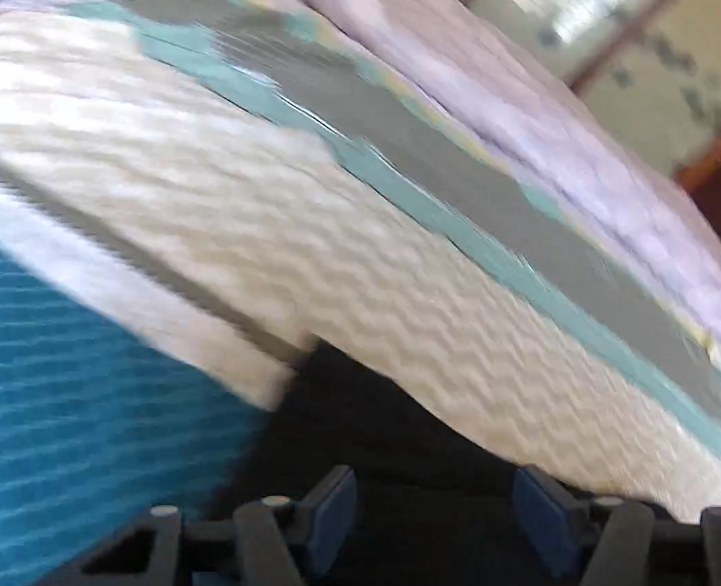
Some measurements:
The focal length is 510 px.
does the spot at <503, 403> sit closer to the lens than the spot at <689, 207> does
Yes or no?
yes

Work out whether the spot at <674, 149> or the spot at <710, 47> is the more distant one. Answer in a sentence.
It's the spot at <674, 149>.

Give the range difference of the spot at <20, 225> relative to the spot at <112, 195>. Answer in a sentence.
That's about -5.8 cm.

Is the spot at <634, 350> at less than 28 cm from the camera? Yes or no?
no

